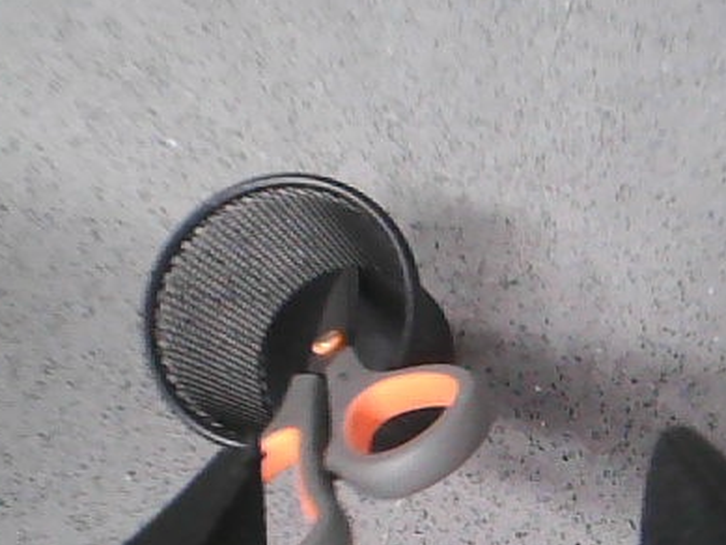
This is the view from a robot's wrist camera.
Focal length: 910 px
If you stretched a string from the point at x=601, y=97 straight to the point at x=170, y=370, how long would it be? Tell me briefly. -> 211 millimetres
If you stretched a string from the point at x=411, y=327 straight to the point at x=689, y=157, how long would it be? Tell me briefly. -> 164 millimetres
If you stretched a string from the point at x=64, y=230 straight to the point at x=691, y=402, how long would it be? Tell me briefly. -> 279 millimetres
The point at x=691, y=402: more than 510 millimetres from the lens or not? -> Nope
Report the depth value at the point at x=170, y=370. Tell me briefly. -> It's about 297 millimetres away.
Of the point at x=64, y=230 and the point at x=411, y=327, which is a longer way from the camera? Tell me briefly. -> The point at x=64, y=230 is further away.
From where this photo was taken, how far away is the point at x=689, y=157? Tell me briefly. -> 366 millimetres or so.
